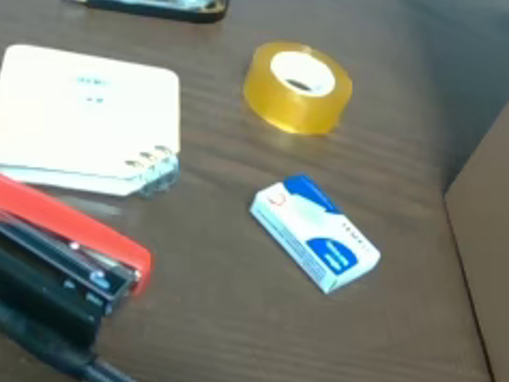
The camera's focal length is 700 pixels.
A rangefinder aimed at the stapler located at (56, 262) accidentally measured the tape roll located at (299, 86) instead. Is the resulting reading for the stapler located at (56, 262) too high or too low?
too high
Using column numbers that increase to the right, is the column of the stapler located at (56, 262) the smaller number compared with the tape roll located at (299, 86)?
yes
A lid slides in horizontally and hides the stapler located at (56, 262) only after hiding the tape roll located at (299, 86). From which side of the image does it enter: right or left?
right
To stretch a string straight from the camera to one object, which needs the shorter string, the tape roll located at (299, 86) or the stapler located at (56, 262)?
the stapler
